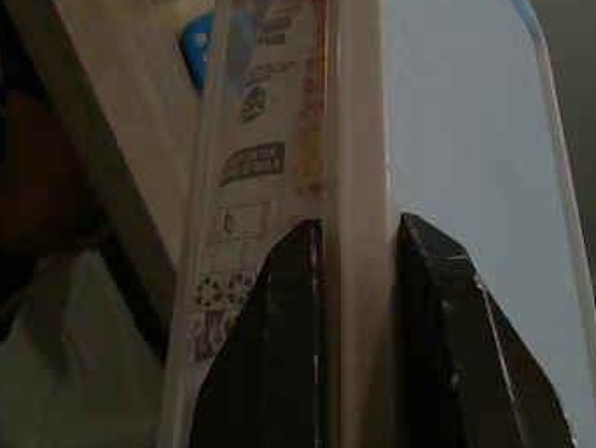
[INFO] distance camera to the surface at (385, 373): 0.09 meters.
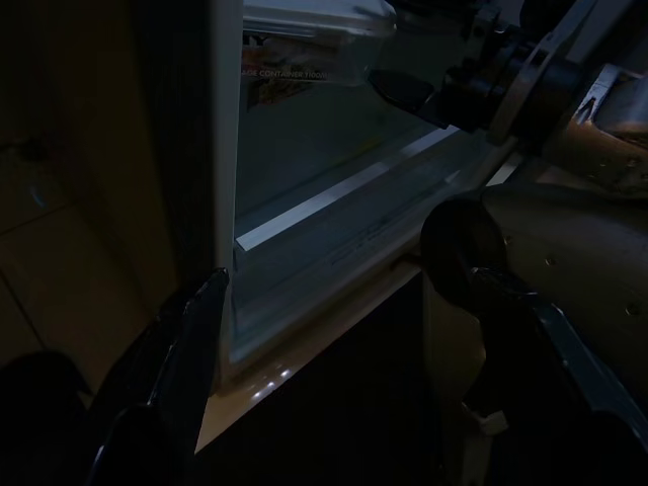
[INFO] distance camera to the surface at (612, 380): 0.07 meters.
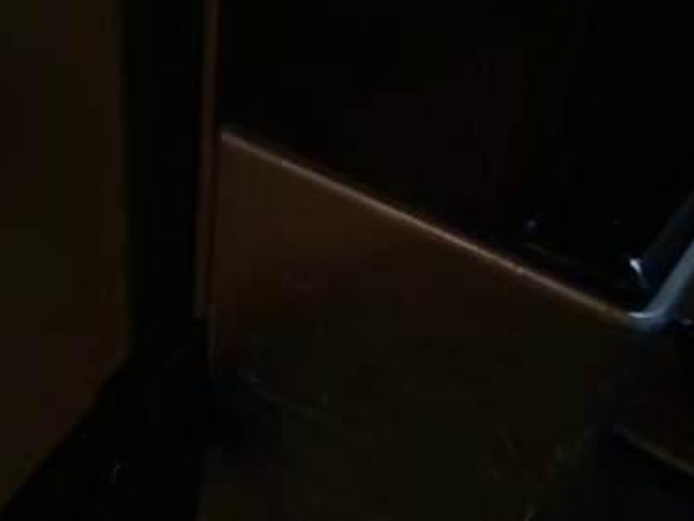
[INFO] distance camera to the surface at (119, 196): 0.10 meters.
